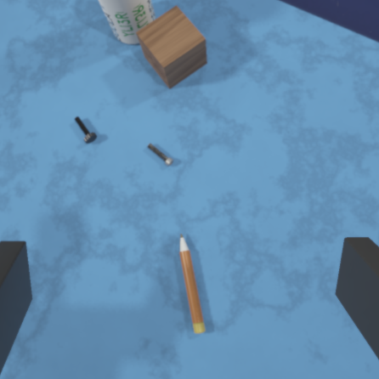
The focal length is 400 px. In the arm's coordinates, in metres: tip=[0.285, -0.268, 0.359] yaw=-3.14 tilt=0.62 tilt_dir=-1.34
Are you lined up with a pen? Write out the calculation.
Pen: at (191, 287)
Where the gripper would land, going straight down: (208, 265)
Error right in the image ~ -0.017 m
Error up in the image ~ -0.019 m
Image right, in the arm's axes = (cos(yaw), sin(yaw)) = (cos(-3.14), sin(-3.14)) = (-1.000, -0.002)
Image up, in the arm's axes = (-sin(yaw), cos(yaw)) = (0.002, -1.000)
Move = error right * image right + error up * image up = -0.017 * (-1.000, -0.002) + (-0.019) * (0.002, -1.000) = (0.017, 0.019) m
New position = tip + move = (0.285, -0.268) + (0.017, 0.019) = (0.302, -0.249) m
Distance to move = sqrt(0.017**2 + 0.019**2) = 0.025 m
Lined up (within 0.02 m)? 0.025 >= 0.02, so no
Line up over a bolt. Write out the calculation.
Bolt: at (161, 155)
Where the gripper would land, going straight down: (208, 265)
Error right in the image ~ -0.045 m
Error up in the image ~ 0.111 m
Image right, in the arm's axes = (cos(yaw), sin(yaw)) = (cos(-3.14), sin(-3.14)) = (-1.000, -0.002)
Image up, in the arm's axes = (-sin(yaw), cos(yaw)) = (0.002, -1.000)
Move = error right * image right + error up * image up = -0.045 * (-1.000, -0.002) + 0.111 * (0.002, -1.000) = (0.045, -0.111) m
New position = tip + move = (0.285, -0.268) + (0.045, -0.111) = (0.330, -0.379) m
Distance to move = sqrt(0.045**2 + (-0.111)**2) = 0.120 m
Lined up to begin with (within 0.02 m)? 0.120 >= 0.02, so no
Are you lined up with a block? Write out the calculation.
Block: at (173, 47)
Where the gripper would land, going straight down: (208, 265)
Error right in the image ~ -0.025 m
Error up in the image ~ 0.211 m
Image right, in the arm's axes = (cos(yaw), sin(yaw)) = (cos(-3.14), sin(-3.14)) = (-1.000, -0.002)
Image up, in the arm's axes = (-sin(yaw), cos(yaw)) = (0.002, -1.000)
Move = error right * image right + error up * image up = -0.025 * (-1.000, -0.002) + 0.211 * (0.002, -1.000) = (0.025, -0.211) m
New position = tip + move = (0.285, -0.268) + (0.025, -0.211) = (0.310, -0.479) m
Distance to move = sqrt(0.025**2 + (-0.211)**2) = 0.212 m
Lined up (within 0.02 m)? 0.212 >= 0.02, so no
